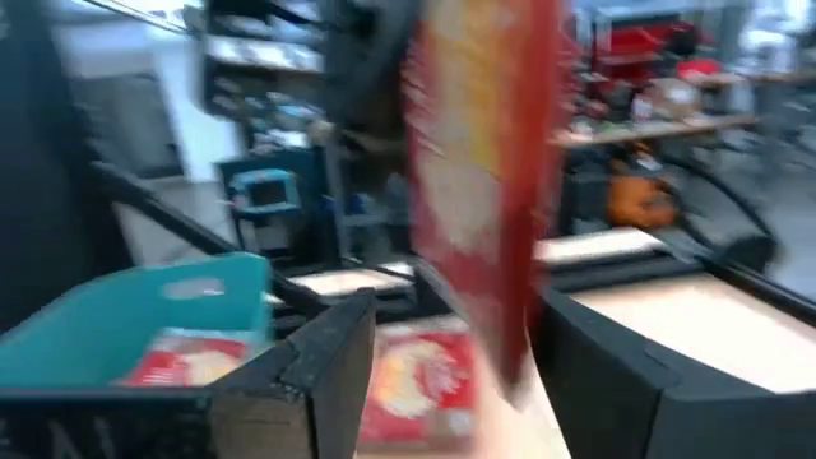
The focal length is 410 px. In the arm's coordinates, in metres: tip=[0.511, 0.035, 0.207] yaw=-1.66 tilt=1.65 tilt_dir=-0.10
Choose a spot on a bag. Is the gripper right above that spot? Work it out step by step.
Bag: pixel (485, 191)
Spot straight below the gripper: (450, 309)
Gap right in the image ≈ 0.011 m
Gap up in the image ≈ -0.008 m (as if seen from straight overhead; perspective puts the point's pixel above the landing spot)
Image right, in the arm's axes = (cos(yaw), sin(yaw)) = (cos(-1.66), sin(-1.66)) = (-0.089, -0.996)
Image up, in the arm's axes = (-sin(yaw), cos(yaw)) = (0.996, -0.089)
Move = gap right · image right + gap up · image up = 0.011 · (-0.089, -0.996) + (-0.008) · (0.996, -0.089) = (-0.009, -0.010) m
Goal = tip + move = (0.511, 0.035) + (-0.009, -0.010) = (0.502, 0.025) m
Distance to move = √((-0.009)² + (-0.010)²) = 0.013 m
Lined up (within 0.02 m)? 0.013 < 0.02, so yes
